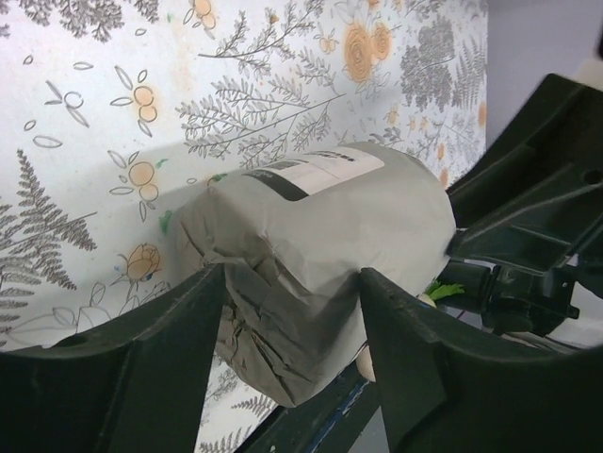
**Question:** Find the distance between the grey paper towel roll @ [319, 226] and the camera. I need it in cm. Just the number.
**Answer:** 14.1

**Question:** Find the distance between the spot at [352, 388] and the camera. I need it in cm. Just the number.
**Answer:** 37.1

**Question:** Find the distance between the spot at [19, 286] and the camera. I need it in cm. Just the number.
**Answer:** 14.7

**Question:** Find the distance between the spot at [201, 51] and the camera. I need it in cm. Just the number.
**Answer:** 19.5

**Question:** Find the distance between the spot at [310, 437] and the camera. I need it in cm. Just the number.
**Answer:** 32.6

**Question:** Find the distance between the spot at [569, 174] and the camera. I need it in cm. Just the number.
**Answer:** 19.2

